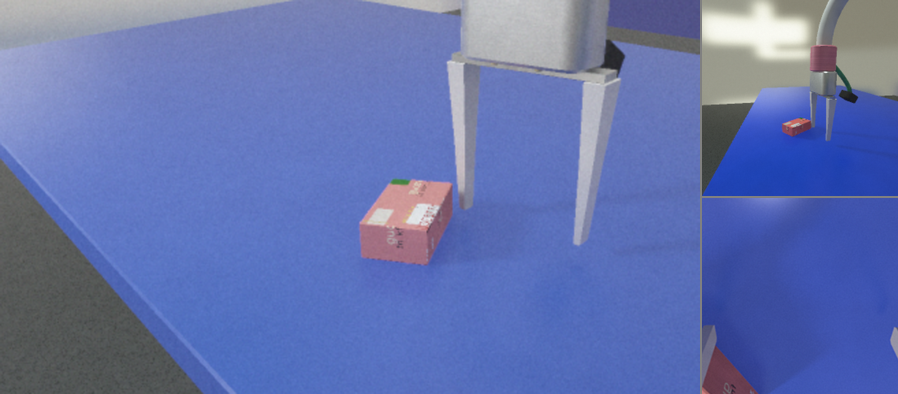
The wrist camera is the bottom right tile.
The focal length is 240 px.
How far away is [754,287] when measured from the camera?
0.123m

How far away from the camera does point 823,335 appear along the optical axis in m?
0.146

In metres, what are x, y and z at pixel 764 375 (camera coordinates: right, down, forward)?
(-0.024, 0.053, 0.168)

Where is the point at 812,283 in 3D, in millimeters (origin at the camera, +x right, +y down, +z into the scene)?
(6, -7, 123)

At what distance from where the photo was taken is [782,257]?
11.3 centimetres

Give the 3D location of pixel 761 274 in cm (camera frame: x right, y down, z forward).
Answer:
(-1.9, -1.1, 11.8)

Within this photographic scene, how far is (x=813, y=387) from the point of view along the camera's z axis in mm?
178

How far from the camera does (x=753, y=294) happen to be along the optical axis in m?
0.125

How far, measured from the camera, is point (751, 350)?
15.2 centimetres

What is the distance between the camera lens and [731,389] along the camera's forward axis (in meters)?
0.149

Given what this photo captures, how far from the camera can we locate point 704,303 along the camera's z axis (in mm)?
127

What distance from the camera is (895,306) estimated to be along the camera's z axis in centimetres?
13.5
